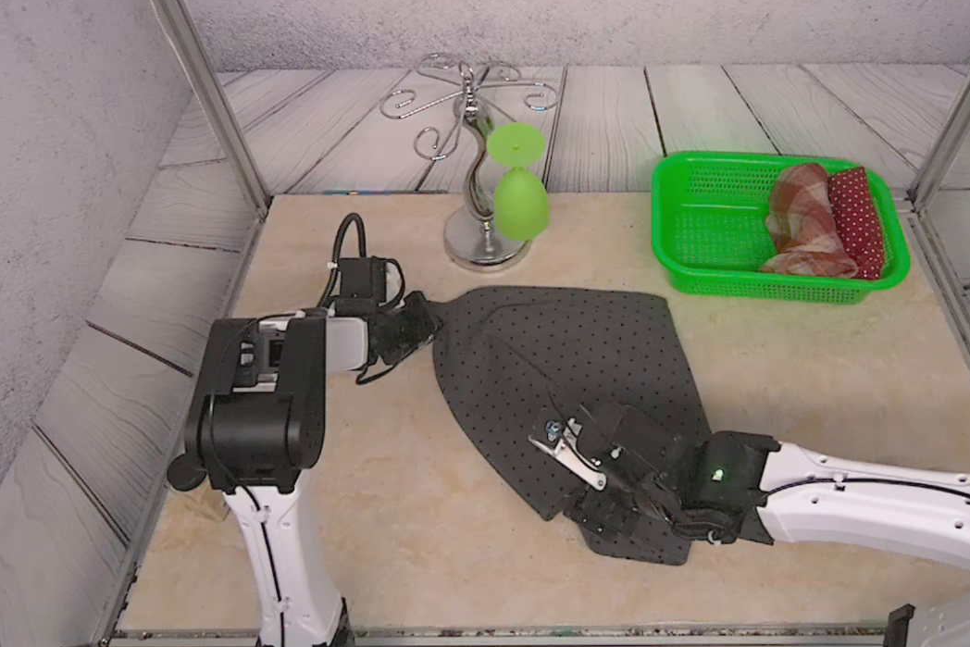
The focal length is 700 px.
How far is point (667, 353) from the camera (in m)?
0.999
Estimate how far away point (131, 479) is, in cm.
90.3
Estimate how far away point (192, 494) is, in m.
0.812
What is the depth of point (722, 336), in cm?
105.2
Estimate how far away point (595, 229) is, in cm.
119.1
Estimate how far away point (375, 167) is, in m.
1.236
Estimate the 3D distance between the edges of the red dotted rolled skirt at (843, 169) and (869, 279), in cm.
20.8
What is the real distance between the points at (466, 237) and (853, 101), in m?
0.669
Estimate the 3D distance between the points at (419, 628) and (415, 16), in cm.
80.6
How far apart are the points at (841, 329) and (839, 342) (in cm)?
2.7
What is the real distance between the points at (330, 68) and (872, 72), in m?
0.842
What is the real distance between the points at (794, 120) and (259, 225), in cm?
94.5
